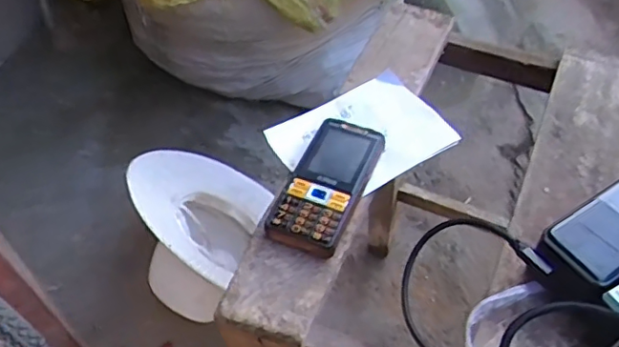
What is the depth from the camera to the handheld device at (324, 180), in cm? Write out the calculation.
Opposite edges: (353, 124), (292, 247)
Real size across the view ≈ 11.1 cm
Size in the image = √((353 − 292)² + (247 − 124)²) = 137 px
Focal length ≈ 590 px
Distance = focal length × real size ÷ size in the image = 590 × 11.1 ÷ 137 = 47.8 cm
